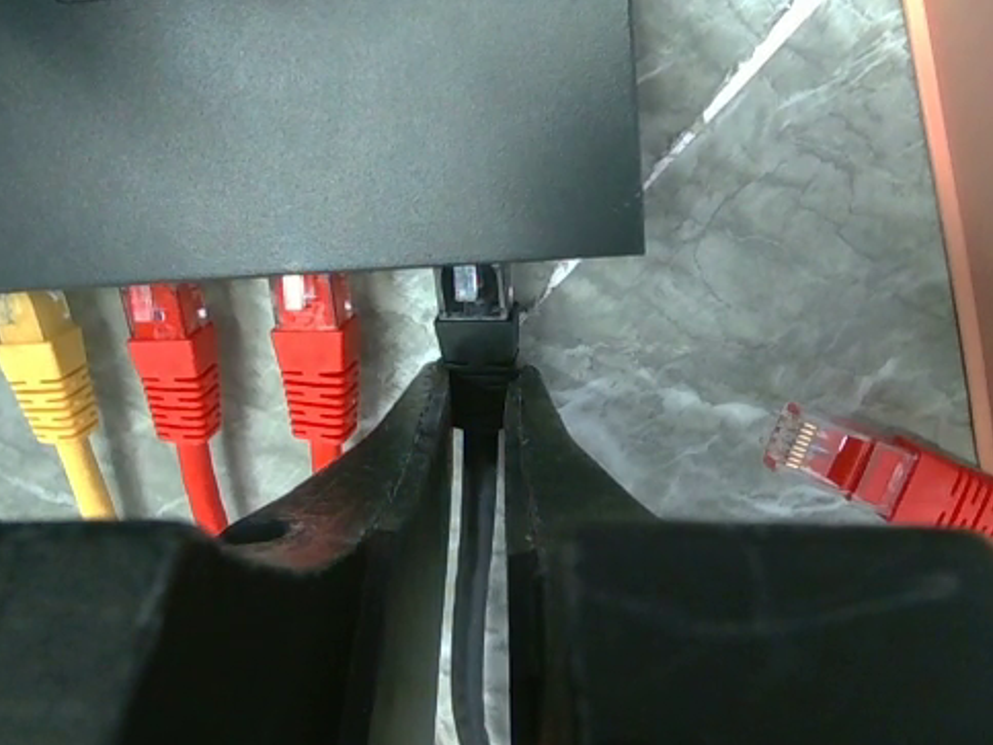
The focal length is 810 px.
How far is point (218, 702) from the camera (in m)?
0.034
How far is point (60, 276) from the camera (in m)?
0.130
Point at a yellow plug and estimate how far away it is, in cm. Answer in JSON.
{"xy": [37, 349], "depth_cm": 14.5}
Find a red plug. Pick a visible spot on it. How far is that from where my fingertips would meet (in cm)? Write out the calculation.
Where the fingertips would meet: pixel (479, 383), depth: about 14.9 cm
Red plug: pixel (175, 343), depth: about 14.0 cm
Forward = object depth - fingertip depth = 14.0 - 14.9 = -0.9 cm
Right of the fingertips: about -5.3 cm
Down from the fingertips: about -0.8 cm
Total distance = sqrt(forward^2 + right^2 + down^2) = sqrt((-0.9)^2 + (-5.3)^2 + (-0.8)^2) = 5.4 cm
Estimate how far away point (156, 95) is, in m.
0.122
